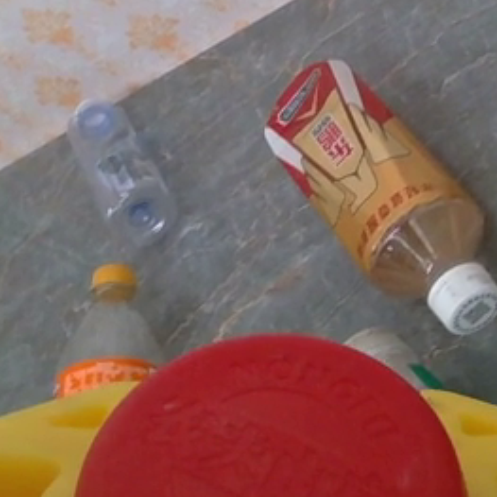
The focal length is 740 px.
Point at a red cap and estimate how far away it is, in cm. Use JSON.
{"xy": [273, 467], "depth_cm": 6.3}
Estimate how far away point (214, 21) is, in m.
0.644
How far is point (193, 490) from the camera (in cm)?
6.1
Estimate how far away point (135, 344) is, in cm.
45.8
